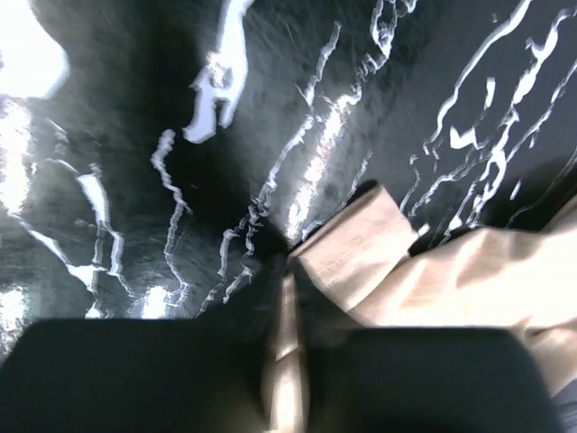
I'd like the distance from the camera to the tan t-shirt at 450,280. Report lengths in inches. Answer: 7.3
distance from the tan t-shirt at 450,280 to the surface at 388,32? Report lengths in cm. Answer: 12.9
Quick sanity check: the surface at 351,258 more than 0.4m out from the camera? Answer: No.
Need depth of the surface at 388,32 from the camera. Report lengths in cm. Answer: 11.5
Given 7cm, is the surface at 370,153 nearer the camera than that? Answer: No.
